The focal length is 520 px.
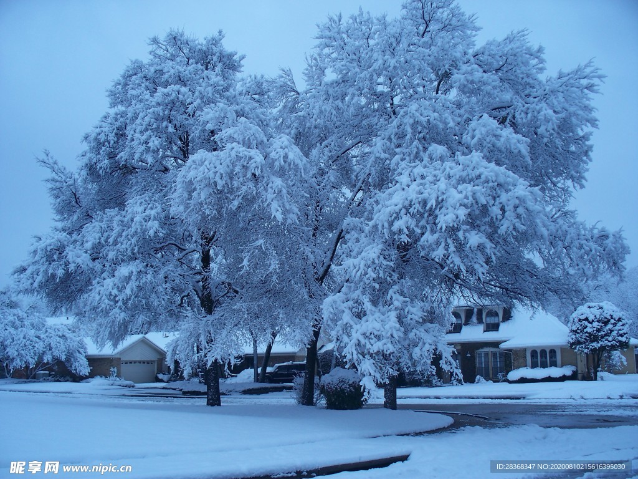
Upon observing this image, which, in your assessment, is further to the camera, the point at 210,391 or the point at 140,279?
the point at 210,391

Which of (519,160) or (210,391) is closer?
(519,160)

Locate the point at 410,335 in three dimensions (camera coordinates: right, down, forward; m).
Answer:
(2.21, 2.30, 12.62)

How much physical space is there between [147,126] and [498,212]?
37.1 feet

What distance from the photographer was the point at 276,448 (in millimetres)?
10281

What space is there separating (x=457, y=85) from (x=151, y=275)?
34.6ft

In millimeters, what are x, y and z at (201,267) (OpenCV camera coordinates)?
(-4387, 1059, 19578)

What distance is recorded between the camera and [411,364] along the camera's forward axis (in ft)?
44.5

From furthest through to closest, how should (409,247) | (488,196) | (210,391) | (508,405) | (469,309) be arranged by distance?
(469,309) → (508,405) → (210,391) → (409,247) → (488,196)

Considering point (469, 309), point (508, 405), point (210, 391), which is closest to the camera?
point (210, 391)

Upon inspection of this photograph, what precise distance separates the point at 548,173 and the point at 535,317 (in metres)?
27.3

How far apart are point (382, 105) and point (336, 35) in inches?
117

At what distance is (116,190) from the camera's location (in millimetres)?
18891

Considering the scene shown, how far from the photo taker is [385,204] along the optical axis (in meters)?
12.8

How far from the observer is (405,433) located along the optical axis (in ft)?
42.9

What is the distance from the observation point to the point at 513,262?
594 inches

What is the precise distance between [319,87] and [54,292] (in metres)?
11.2

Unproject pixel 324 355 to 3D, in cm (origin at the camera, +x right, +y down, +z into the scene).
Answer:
(39, 853, 3869)

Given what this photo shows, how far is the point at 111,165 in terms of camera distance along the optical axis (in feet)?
58.8

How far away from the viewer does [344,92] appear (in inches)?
647

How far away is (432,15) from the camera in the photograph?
15.9 metres

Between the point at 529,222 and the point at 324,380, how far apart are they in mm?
9107
